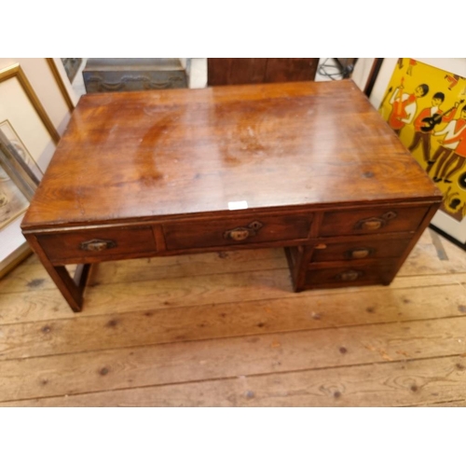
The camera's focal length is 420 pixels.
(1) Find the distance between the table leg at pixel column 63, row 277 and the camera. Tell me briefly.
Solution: I'd say 117.9 centimetres.
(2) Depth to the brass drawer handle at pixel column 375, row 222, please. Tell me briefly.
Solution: Roughly 111.0 centimetres.
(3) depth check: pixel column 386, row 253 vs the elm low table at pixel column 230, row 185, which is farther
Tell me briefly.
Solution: Pixel column 386, row 253 is farther.
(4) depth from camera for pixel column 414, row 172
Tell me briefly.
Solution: Pixel column 414, row 172 sits about 109.9 centimetres away.
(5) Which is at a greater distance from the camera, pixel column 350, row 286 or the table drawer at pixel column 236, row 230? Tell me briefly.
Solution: Pixel column 350, row 286, it's more distant.
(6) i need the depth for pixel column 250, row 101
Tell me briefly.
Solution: Maybe 132.1 centimetres.
